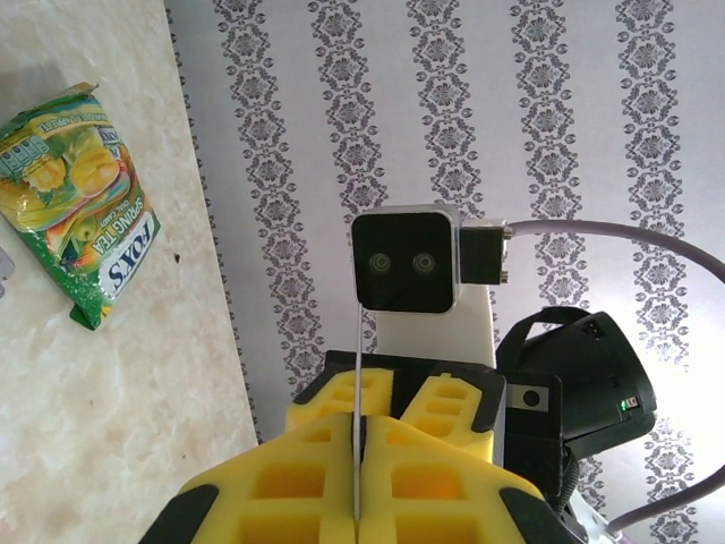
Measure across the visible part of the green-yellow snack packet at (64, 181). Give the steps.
True size ≈ 13.8 cm
Endpoints: (25, 111), (123, 287)
Size in the image = sqrt((123 - 25)^2 + (287 - 111)^2) = 201 px
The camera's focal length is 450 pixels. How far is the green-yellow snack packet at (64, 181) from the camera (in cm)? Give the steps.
Distance from the camera = focal length * true size / size in the image = 450 * 13.8 / 201 = 30.9 cm
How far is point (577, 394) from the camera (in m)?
0.220
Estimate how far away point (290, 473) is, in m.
0.071
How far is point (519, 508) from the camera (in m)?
0.058
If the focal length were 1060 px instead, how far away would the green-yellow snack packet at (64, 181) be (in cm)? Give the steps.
Distance from the camera = focal length * true size / size in the image = 1060 * 13.8 / 201 = 72.8 cm
